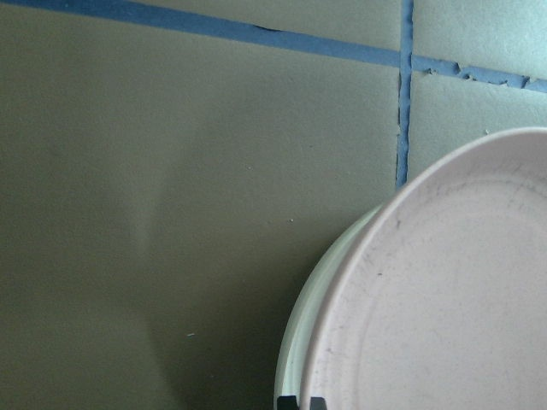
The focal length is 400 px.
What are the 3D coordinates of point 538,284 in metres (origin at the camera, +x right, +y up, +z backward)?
(0.153, -0.045, -0.228)

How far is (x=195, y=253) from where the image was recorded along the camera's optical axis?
0.205m

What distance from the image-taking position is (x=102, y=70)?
181 millimetres

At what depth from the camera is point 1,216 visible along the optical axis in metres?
0.168

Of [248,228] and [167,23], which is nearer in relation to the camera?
[167,23]

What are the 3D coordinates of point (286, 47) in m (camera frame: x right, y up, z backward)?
(0.007, 0.088, -0.218)

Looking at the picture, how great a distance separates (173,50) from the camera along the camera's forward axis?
19.3 centimetres

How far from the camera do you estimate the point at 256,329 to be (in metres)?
0.222

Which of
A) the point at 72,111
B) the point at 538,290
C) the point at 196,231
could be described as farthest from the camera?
the point at 538,290

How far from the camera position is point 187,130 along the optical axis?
7.84 inches

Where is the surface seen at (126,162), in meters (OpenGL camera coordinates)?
(-0.069, 0.021, -0.188)

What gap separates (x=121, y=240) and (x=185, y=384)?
3.28 inches

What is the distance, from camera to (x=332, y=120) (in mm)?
234

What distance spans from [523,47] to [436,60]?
93 millimetres

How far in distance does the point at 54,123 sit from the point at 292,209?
126mm

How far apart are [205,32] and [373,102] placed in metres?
0.109

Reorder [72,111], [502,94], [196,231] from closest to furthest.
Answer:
[72,111]
[196,231]
[502,94]

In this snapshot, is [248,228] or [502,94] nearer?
[248,228]

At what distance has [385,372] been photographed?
0.655 ft

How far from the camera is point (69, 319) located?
18.2 centimetres

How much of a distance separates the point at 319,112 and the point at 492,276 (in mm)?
134

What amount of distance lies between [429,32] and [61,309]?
0.268 metres
